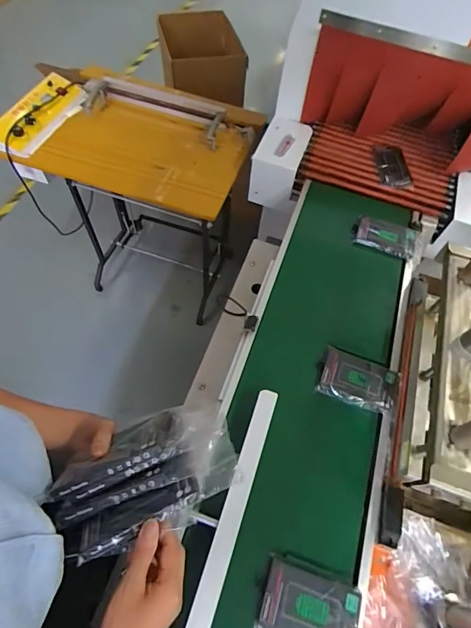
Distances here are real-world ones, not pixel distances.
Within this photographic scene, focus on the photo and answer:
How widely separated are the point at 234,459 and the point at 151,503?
4.09 inches

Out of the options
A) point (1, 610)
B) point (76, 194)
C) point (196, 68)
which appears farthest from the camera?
point (196, 68)

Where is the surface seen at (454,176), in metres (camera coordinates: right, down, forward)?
(0.570, -0.359, 0.955)

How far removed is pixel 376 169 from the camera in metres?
1.017

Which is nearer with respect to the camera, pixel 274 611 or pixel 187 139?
pixel 274 611

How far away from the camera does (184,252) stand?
5.361 ft

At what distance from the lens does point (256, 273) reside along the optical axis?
0.920 metres

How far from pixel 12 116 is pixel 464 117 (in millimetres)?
1172

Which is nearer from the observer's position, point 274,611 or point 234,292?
point 274,611

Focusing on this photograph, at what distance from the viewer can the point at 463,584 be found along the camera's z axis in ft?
2.099

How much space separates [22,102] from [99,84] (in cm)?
22.2

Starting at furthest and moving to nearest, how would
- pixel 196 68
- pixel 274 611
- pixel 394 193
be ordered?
1. pixel 196 68
2. pixel 394 193
3. pixel 274 611

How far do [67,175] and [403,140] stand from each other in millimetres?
900

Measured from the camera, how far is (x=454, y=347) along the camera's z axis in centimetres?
54.6

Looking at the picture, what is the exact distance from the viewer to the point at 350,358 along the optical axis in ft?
2.398

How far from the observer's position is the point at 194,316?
163.4cm

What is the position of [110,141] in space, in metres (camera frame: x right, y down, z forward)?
(-0.356, -0.495, 1.068)

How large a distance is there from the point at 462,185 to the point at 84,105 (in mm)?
1071

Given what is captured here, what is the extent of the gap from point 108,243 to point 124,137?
24.12 inches

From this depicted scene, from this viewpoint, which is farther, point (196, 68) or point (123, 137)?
point (196, 68)

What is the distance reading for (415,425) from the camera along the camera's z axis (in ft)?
2.040

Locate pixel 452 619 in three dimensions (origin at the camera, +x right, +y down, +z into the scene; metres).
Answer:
(0.331, 0.462, 0.602)

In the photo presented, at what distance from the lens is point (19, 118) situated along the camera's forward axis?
0.998m
